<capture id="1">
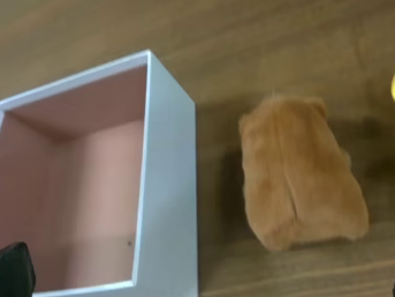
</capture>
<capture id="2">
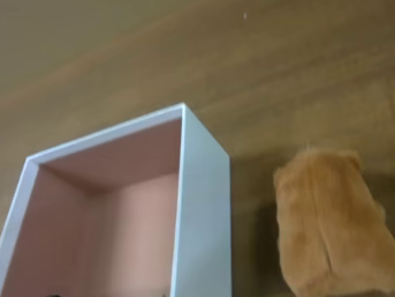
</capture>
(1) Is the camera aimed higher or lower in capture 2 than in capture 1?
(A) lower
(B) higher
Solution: B
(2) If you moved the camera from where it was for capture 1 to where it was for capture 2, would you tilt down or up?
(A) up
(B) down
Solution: A
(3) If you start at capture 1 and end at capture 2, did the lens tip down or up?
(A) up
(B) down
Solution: A
